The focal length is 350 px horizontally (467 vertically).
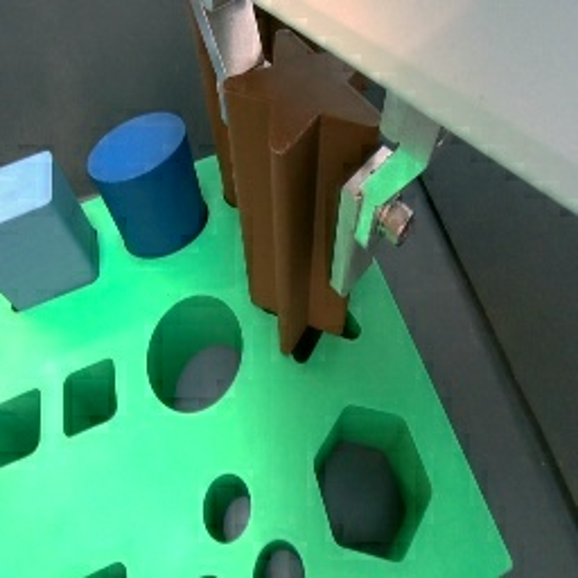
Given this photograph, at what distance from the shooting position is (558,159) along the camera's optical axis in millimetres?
61

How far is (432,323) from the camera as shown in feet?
0.812

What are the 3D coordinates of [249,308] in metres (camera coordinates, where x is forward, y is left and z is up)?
(0.201, 0.019, -0.008)

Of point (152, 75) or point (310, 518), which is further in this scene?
point (152, 75)

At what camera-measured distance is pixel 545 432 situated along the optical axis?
8.07 inches

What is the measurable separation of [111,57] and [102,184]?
13.3 cm

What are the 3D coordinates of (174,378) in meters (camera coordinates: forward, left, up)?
(0.228, 0.070, -0.044)

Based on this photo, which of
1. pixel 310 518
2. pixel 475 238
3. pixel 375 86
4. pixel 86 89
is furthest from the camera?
pixel 375 86

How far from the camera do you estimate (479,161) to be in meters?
0.260

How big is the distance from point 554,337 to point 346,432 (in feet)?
0.435

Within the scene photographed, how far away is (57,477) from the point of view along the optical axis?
16.8 centimetres

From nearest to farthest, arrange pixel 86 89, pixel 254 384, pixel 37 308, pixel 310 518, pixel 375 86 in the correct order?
pixel 310 518 < pixel 254 384 < pixel 37 308 < pixel 86 89 < pixel 375 86

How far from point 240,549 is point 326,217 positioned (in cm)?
11.3

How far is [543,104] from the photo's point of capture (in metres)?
0.060

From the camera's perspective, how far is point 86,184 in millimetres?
317

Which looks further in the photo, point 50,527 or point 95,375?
point 95,375

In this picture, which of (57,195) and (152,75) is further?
(152,75)

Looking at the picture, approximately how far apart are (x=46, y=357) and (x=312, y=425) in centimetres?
15.0

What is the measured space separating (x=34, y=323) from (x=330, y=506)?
18.9 cm

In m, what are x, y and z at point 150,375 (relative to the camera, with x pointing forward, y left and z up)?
(0.191, 0.072, -0.036)

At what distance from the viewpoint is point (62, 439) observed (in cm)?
17.5

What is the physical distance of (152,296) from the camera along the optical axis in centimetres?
20.8

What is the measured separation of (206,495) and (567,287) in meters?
0.222
